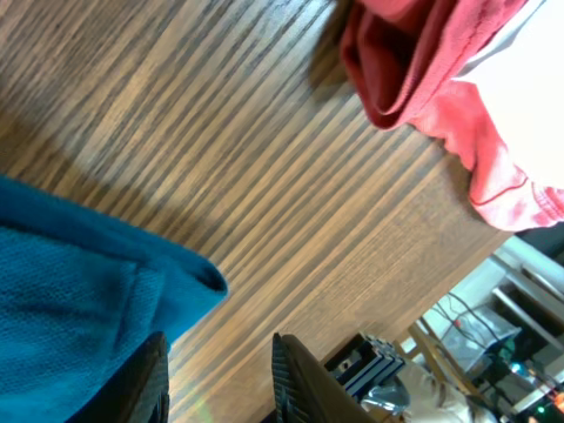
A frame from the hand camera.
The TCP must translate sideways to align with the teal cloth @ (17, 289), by 5.8 cm left.
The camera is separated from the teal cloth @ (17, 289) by 10.3 cm.
